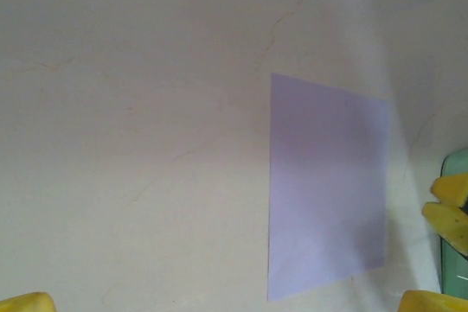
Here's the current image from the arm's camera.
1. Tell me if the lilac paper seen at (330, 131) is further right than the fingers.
Yes
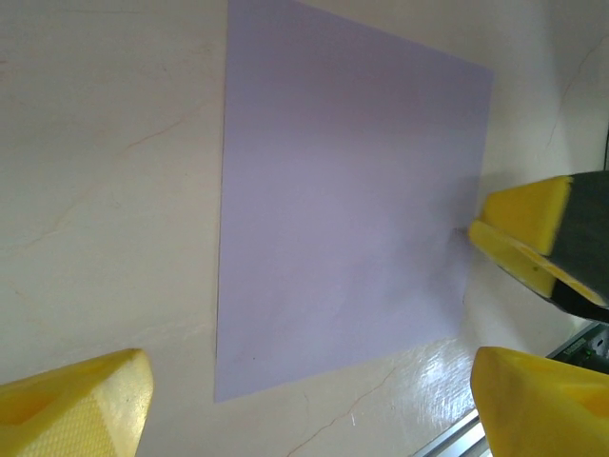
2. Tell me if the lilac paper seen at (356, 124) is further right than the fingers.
Yes
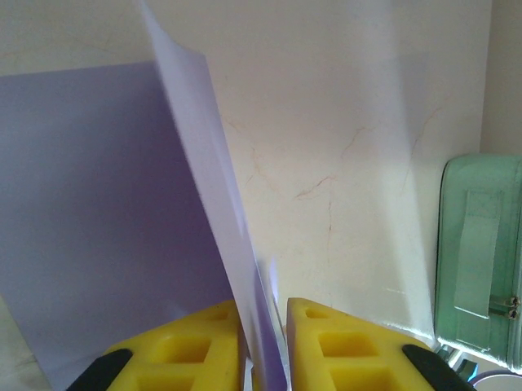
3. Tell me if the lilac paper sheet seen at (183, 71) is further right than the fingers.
No
